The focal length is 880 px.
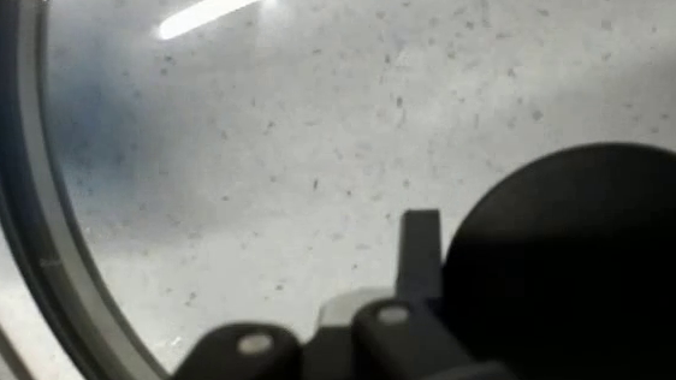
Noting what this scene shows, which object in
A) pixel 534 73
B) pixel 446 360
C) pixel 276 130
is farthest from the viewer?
pixel 276 130

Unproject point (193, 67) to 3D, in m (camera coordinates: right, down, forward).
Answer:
(-0.043, -0.037, 0.270)

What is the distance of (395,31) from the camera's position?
0.25m

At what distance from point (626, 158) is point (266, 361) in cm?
6.9

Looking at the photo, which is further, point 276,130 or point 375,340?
point 276,130

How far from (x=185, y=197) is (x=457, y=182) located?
0.292 ft

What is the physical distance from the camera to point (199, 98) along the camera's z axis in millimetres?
275

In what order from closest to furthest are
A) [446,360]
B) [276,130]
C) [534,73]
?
[446,360], [534,73], [276,130]

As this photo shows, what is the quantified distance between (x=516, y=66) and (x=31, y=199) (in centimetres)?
13.5

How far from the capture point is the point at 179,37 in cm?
26.6

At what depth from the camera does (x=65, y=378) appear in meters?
0.34

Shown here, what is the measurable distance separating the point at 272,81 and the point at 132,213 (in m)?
0.07

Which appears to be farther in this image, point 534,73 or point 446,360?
point 534,73

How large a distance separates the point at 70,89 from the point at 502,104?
13.3 centimetres

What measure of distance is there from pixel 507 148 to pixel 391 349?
0.16 meters

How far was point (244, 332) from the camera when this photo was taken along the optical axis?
0.12 metres

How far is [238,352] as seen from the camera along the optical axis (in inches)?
4.58

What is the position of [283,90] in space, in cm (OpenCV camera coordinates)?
(-1.6, -3.0, 26.9)

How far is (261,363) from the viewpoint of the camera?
11.3 cm

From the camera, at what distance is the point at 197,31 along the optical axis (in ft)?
0.87

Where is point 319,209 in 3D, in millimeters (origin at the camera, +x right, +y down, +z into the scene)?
(-6, 6, 288)

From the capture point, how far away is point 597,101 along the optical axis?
0.835 ft
